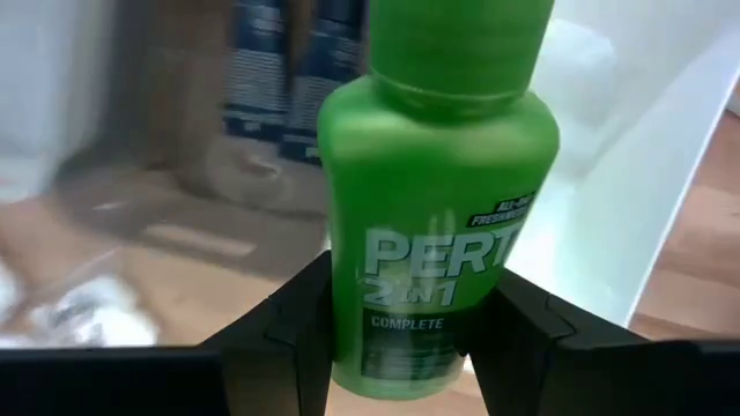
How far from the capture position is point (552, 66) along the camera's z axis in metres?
0.223

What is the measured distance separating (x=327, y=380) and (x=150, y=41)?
0.225m

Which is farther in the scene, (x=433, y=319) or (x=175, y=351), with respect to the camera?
(x=433, y=319)

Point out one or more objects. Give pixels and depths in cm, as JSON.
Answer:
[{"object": "white tray", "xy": [601, 173], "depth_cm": 21.4}, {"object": "bright green little bottle", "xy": [434, 232], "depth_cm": 6.3}]

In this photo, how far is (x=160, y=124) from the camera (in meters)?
0.243

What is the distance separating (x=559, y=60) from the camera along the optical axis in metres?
0.222

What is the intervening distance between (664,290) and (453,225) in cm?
25.3

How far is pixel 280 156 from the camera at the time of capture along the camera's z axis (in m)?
0.245

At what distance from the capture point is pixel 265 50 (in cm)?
21.8

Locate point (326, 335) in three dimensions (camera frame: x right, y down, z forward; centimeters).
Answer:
(-0.9, 2.8, 8.3)

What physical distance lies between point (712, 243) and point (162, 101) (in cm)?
35.7

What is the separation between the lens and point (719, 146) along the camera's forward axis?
223 millimetres

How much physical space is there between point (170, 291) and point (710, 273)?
1.183 ft

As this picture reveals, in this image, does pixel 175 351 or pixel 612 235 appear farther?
pixel 612 235

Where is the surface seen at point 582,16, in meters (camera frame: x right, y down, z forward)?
(0.121, -0.108, 0.212)

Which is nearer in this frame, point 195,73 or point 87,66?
point 87,66

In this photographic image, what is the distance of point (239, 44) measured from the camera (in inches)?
8.64

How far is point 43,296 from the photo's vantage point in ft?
0.923
